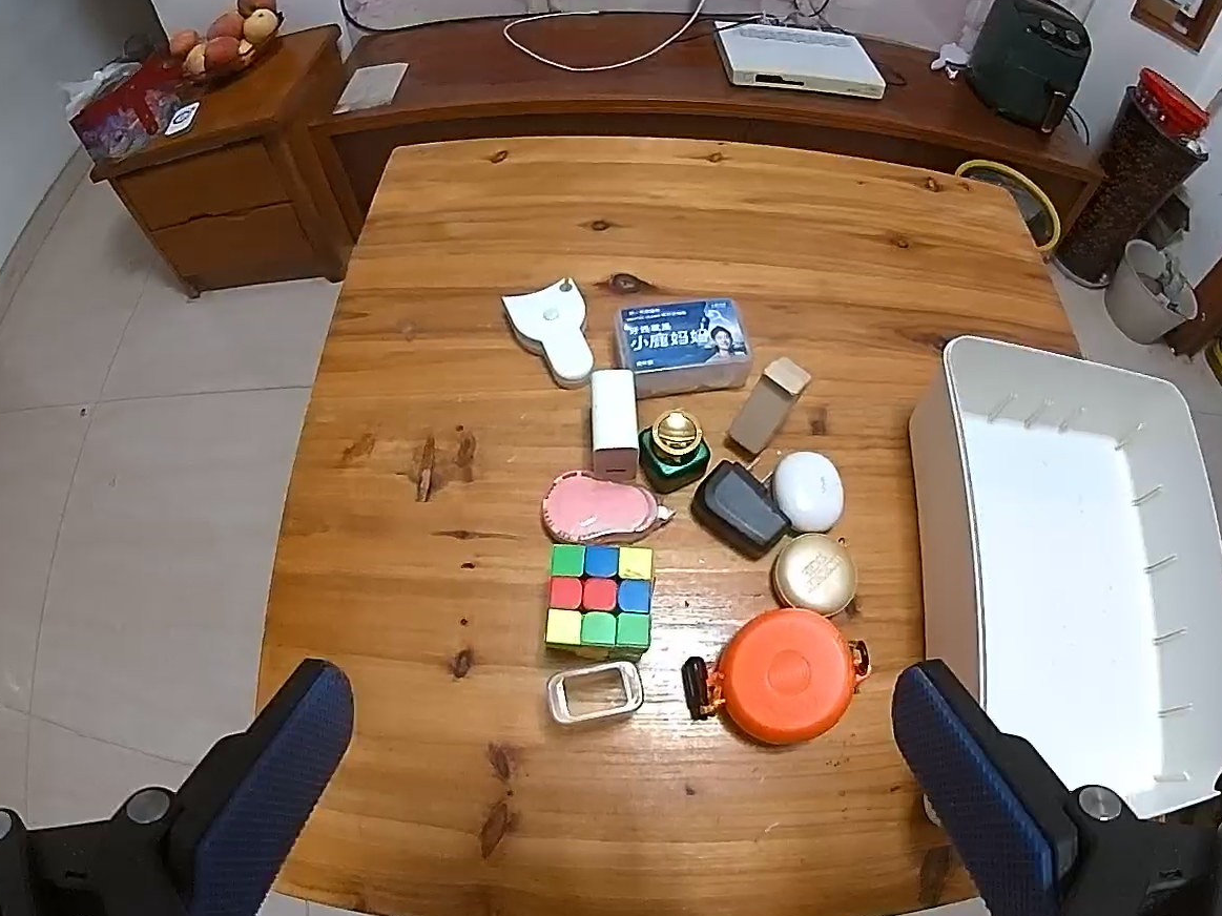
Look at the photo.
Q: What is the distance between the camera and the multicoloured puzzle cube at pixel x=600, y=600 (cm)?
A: 33.0 cm.
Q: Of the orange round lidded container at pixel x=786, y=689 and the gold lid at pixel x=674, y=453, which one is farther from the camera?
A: The gold lid.
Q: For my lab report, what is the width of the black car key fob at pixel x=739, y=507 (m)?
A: 0.059 m.
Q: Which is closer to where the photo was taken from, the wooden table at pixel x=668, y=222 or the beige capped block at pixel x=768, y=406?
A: The beige capped block.
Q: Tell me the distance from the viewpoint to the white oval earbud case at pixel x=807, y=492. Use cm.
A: 38.9 cm.
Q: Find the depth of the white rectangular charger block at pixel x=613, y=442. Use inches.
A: 14.8 in.
